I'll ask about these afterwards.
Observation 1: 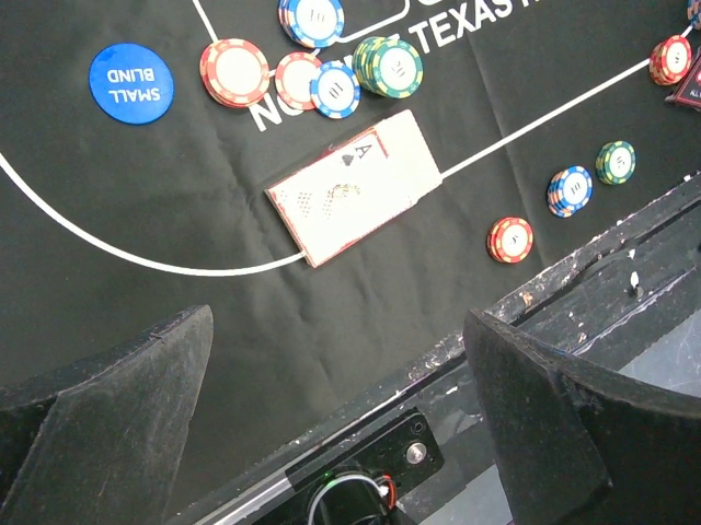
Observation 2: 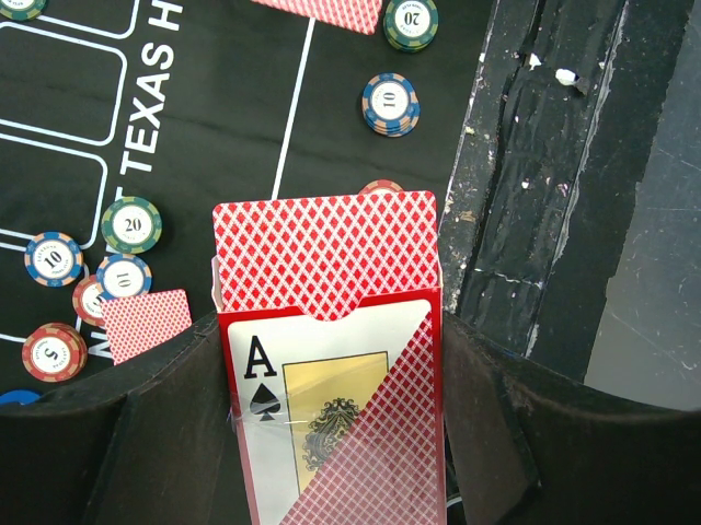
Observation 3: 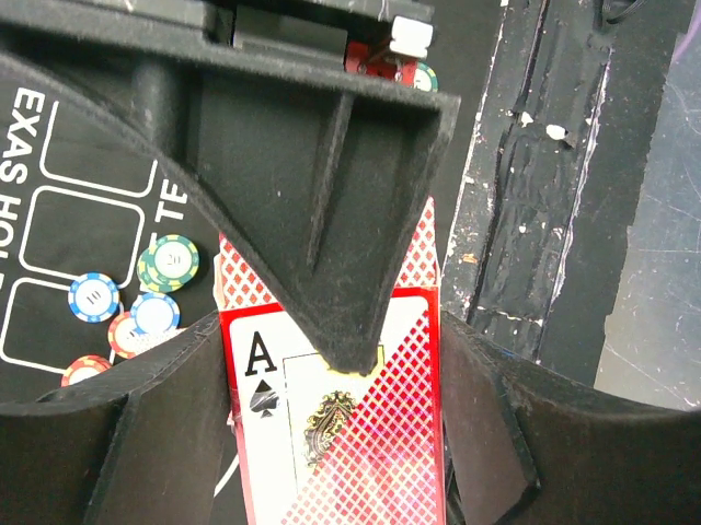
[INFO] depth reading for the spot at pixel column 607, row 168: 37.6 cm
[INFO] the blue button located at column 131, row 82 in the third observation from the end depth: 27.2 cm
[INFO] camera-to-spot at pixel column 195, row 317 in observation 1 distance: 13.5 cm
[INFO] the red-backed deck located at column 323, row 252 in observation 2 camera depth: 12.2 cm
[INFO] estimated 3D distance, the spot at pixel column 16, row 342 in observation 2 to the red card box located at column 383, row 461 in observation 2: 32.3 cm
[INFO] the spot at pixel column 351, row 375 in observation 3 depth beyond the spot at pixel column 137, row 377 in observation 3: 4.2 cm
